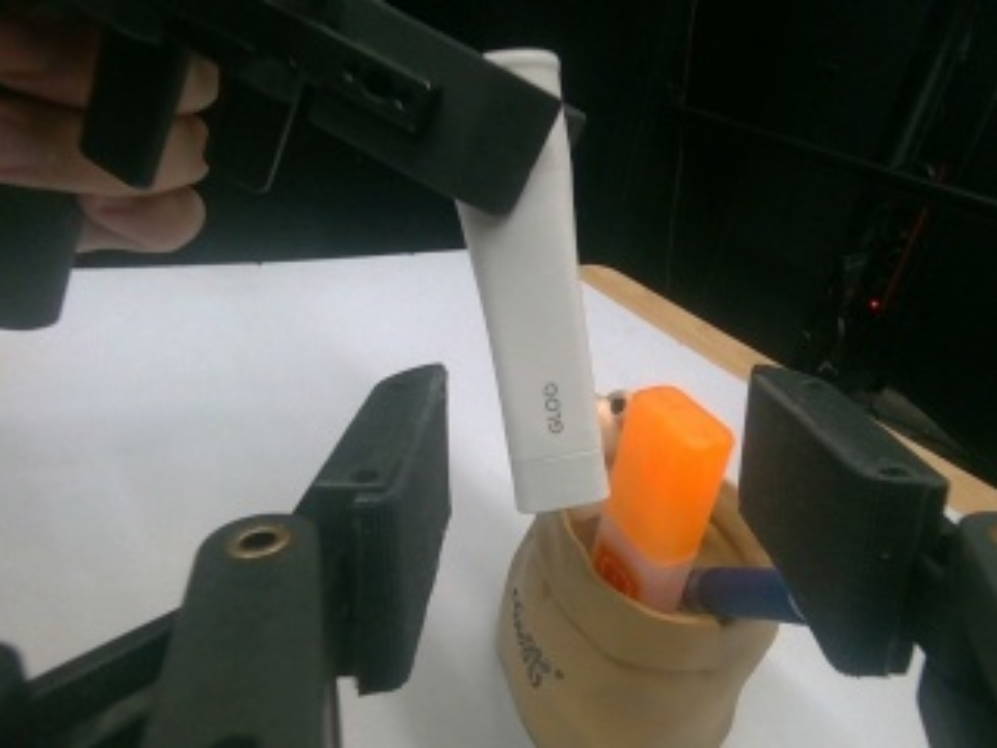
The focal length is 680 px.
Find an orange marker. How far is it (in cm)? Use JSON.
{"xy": [674, 444], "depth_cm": 15.0}
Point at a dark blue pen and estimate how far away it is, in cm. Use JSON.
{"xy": [730, 590], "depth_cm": 15.3}
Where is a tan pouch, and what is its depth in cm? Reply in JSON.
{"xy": [624, 674], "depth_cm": 17.3}
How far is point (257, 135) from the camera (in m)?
0.162
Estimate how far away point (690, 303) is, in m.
1.541
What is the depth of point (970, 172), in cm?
184.6
